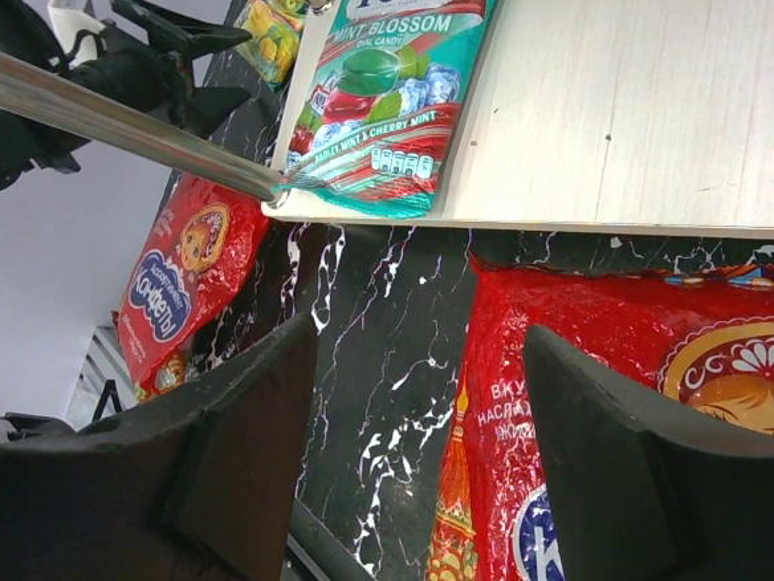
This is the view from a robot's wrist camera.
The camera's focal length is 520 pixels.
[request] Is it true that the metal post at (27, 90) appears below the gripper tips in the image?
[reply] no
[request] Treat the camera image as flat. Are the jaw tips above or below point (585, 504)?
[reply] above
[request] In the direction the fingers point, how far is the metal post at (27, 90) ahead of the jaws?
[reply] 158 mm
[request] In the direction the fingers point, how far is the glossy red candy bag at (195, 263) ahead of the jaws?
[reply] 224 mm
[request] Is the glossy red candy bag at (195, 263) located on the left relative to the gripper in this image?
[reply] yes
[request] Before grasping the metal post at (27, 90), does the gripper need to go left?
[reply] yes
